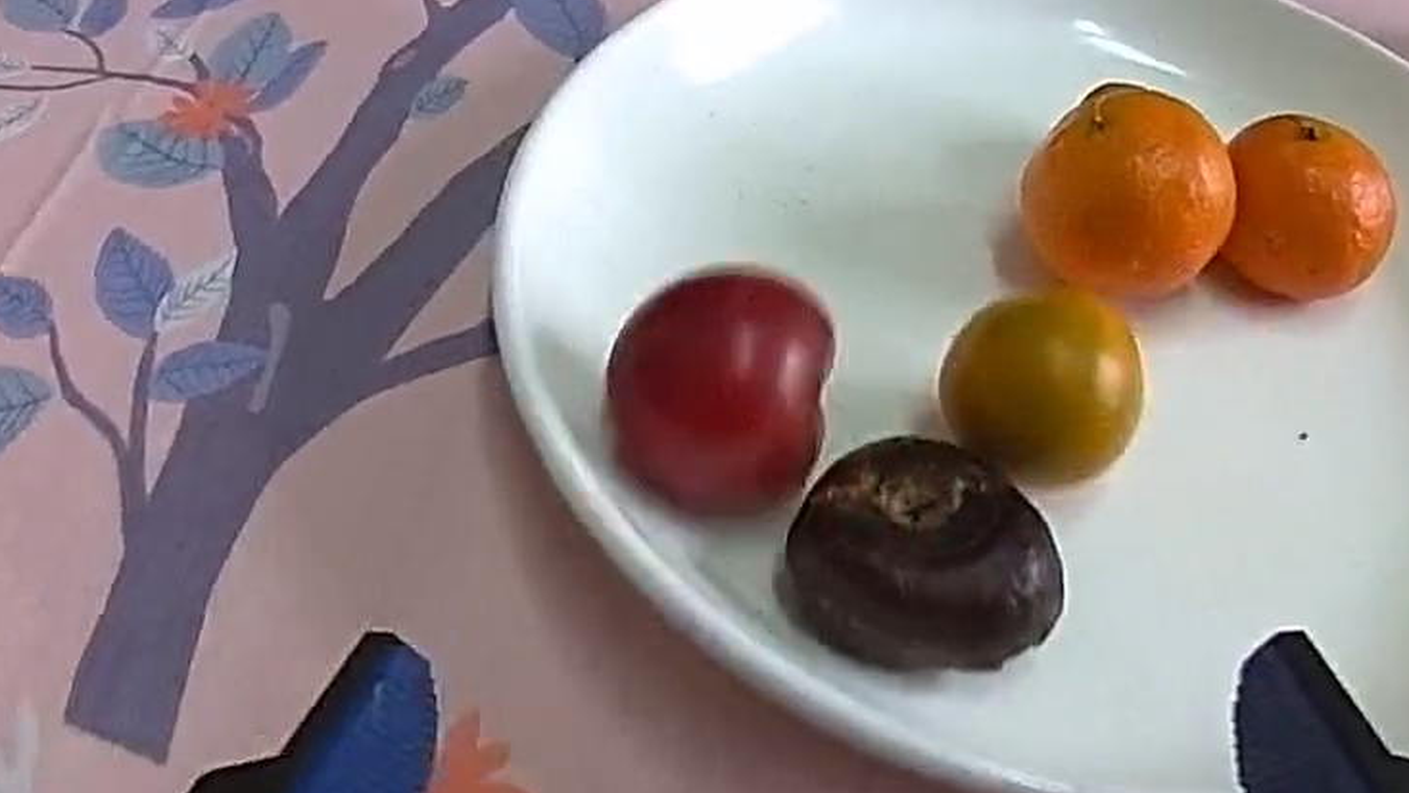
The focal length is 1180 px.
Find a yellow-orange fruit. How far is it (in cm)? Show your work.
Position in the image: (1041, 383)
Endpoints: (965, 326), (1134, 439)
Size in the image = √((1134 - 965)² + (439 - 326)²) = 203 px
Actual size ≈ 3.7 cm
Depth = focal length · actual size / size in the image = 1180 · 3.7 / 203 = 21.5 cm
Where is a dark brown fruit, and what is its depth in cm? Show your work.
Position in the image: (920, 555)
Endpoints: (810, 492), (1040, 645)
Size in the image = √((1040 - 810)² + (645 - 492)²) = 276 px
Actual size ≈ 4.5 cm
Depth = focal length · actual size / size in the image = 1180 · 4.5 / 276 = 19.2 cm
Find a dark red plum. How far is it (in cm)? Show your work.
Position in the image: (720, 388)
Endpoints: (708, 520), (726, 269)
Size in the image = √((726 - 708)² + (520 - 269)²) = 252 px
Actual size ≈ 4.2 cm
Depth = focal length · actual size / size in the image = 1180 · 4.2 / 252 = 19.7 cm
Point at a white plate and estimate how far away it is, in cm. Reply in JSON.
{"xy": [1385, 461], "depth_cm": 23.6}
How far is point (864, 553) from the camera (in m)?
0.183
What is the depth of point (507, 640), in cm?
19.8
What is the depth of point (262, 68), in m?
0.297
